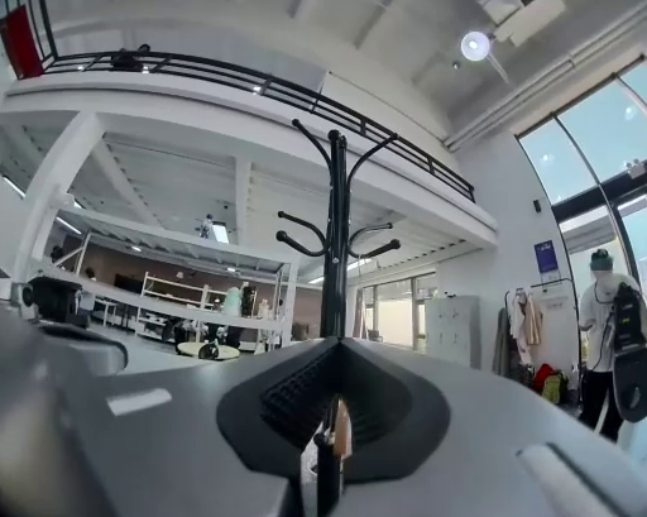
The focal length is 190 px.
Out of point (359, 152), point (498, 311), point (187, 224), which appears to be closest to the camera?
point (359, 152)

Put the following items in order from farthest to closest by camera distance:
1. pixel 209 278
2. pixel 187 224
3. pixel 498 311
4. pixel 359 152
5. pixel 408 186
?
pixel 209 278 > pixel 187 224 > pixel 498 311 > pixel 408 186 > pixel 359 152

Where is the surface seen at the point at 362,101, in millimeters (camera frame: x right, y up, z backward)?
(563, 2511, -2458)

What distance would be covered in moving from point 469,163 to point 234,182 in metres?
4.203

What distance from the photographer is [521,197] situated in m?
2.024

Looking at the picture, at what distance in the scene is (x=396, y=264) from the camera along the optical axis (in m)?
4.509

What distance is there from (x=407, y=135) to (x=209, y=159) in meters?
2.991

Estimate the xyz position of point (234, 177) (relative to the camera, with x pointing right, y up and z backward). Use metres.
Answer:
(-1.038, 0.909, -2.006)

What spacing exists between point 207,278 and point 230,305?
198.84 inches

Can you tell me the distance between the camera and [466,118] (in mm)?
2720

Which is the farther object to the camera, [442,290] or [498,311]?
[442,290]

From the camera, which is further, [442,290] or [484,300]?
[442,290]

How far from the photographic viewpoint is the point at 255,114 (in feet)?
4.083

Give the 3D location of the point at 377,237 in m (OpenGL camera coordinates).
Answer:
(0.835, 0.334, -2.878)

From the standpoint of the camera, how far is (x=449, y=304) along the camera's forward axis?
2653 mm

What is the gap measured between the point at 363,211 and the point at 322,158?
1.200 m

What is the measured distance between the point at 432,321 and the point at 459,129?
394.6 centimetres

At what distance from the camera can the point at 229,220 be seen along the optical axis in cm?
299.7

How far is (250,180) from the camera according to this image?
2.015 m

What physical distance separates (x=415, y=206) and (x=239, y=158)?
68.05 inches

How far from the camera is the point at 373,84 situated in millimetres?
2524

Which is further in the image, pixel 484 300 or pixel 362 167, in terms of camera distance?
pixel 484 300

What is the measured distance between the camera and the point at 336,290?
0.374m
